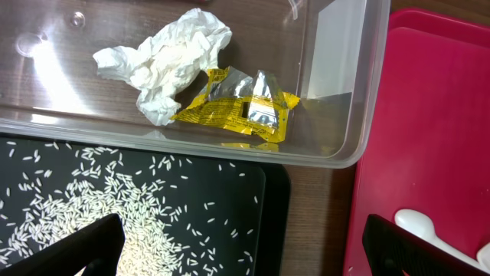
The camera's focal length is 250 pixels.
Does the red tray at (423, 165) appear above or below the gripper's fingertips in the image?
above
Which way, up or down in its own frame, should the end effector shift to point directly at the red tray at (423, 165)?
down
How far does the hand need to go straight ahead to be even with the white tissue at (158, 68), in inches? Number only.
5.0
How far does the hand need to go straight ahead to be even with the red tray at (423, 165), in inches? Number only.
6.6
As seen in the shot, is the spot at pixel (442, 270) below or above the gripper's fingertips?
below
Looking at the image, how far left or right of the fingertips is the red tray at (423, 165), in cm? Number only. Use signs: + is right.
20.2
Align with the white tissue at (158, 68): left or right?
left
